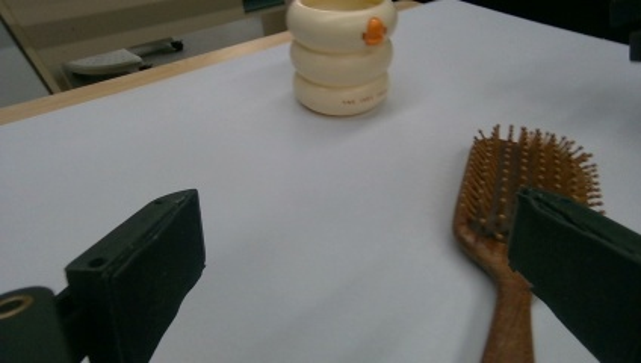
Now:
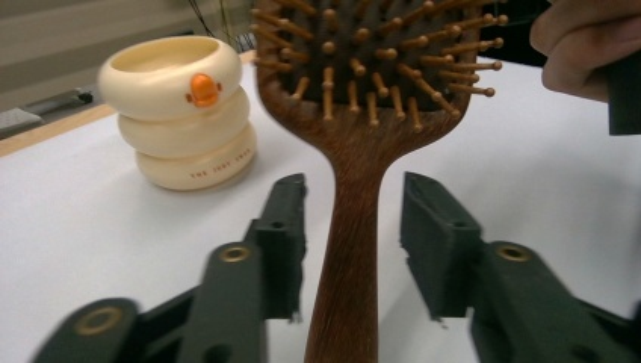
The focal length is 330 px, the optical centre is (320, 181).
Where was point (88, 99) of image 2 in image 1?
[179, 46]
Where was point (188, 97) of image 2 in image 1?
[363, 35]
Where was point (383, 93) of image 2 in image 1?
moved
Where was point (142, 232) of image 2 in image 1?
[301, 140]
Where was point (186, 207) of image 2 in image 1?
[332, 128]
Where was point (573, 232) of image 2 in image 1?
out of view
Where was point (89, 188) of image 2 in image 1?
[251, 105]
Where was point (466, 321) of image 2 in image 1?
hidden
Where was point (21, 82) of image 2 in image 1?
[137, 24]
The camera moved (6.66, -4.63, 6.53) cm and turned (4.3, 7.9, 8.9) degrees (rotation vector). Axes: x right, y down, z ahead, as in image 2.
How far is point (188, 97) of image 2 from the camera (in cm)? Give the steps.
In image 1: (363, 35)
Lens distortion: small
With the camera's turn undone = (363, 35) rotated by (-4.3, -7.9, -8.9) degrees = (296, 63)
Parallax in x = 296 - 188 = 108 px
Pixels from centre = 296 - 320 = -24 px
Depth = (focal length * move right - pixels from centre * move ahead) / parallax = (330 * 6.66 - (-24) * 6.53) / 108 = (2197.8 - (-156.72)) / 108 = 2354.52 / 108 = 21.8 cm
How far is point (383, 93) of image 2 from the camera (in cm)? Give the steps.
In image 1: it moved, so can't triangulate
Depth by eye ≈ 11.3 cm
